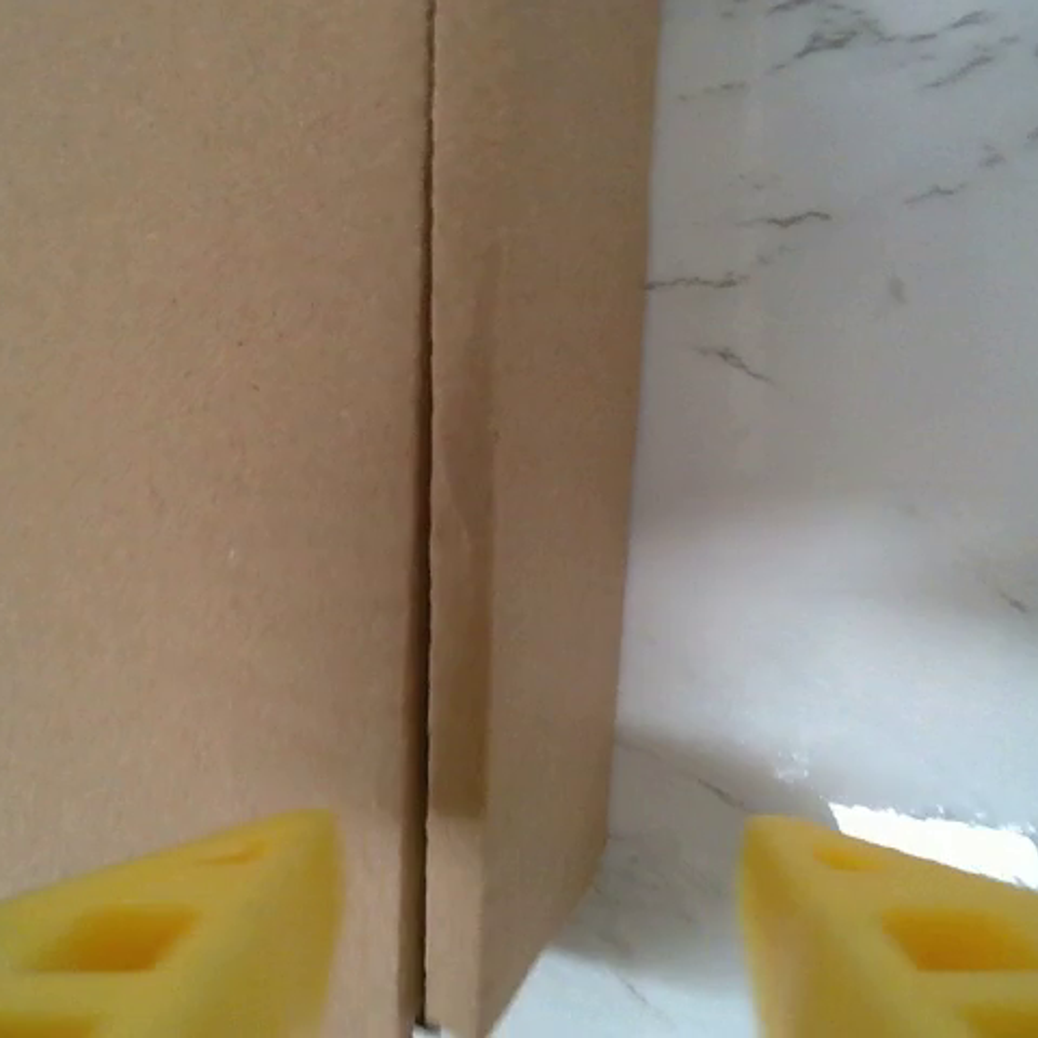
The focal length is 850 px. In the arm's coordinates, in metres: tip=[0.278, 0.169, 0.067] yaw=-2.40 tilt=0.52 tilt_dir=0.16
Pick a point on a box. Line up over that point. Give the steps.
Box: pixel (245, 301)
Spot straight below the gripper: (684, 699)
Gap right in the picture ≈ -0.034 m
Gap up in the picture ≈ 0.060 m
Picture right, in the arm's axes = (cos(yaw), sin(yaw)) = (cos(-2.40), sin(-2.40)) = (-0.737, -0.675)
Picture up, in the arm's axes = (-sin(yaw), cos(yaw)) = (0.675, -0.737)
Move = gap right × picture right + gap up × picture up = -0.034 × (-0.737, -0.675) + 0.060 × (0.675, -0.737) = (0.066, -0.021) m
Target = tip + move = (0.278, 0.169) + (0.066, -0.021) = (0.344, 0.148) m
Length of the move = √(0.066² + (-0.021)²) = 0.069 m
Lined up before moving (within 0.02 m)? 0.069 ≥ 0.02, so no
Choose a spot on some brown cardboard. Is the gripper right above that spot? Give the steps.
Brown cardboard: pixel (543, 85)
Spot straight below the gripper: (684, 699)
Gap right in the picture ≈ -0.004 m
Gap up in the picture ≈ 0.083 m
Picture right, in the arm's axes = (cos(yaw), sin(yaw)) = (cos(-2.40), sin(-2.40)) = (-0.737, -0.675)
Picture up, in the arm's axes = (-sin(yaw), cos(yaw)) = (0.675, -0.737)
Move = gap right × picture right + gap up × picture up = -0.004 × (-0.737, -0.675) + 0.083 × (0.675, -0.737) = (0.059, -0.058) m
Target = tip + move = (0.278, 0.169) + (0.059, -0.058) = (0.337, 0.111) m
Length of the move = √(0.059² + (-0.058)²) = 0.083 m
Lined up (within 0.02 m)? 0.083 ≥ 0.02, so no
